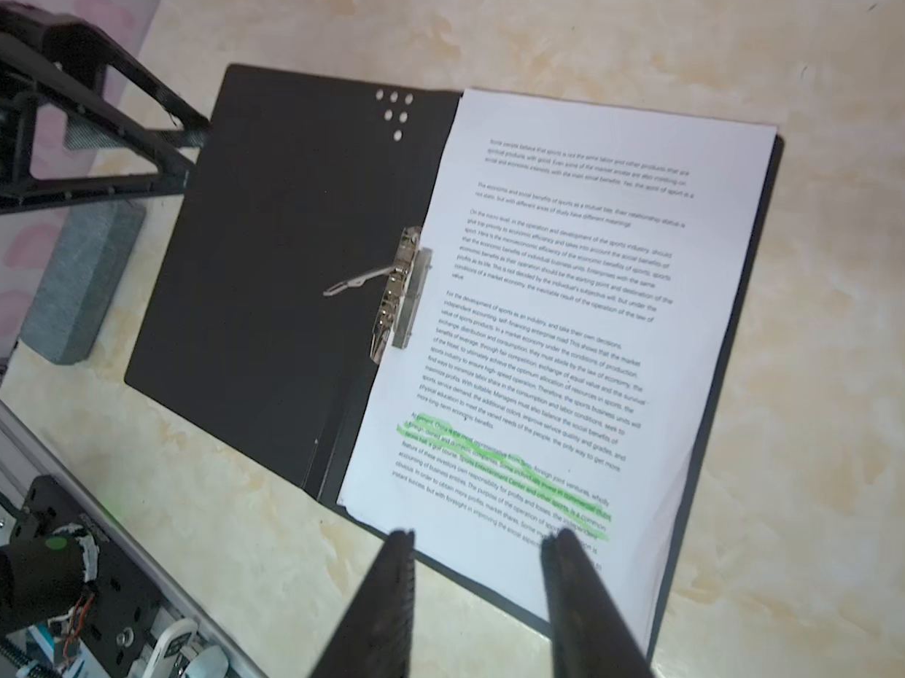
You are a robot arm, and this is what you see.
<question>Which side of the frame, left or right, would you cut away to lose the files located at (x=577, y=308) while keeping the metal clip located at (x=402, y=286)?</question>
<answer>right</answer>
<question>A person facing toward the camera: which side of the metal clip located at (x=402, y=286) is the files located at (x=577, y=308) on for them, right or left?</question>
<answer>left</answer>
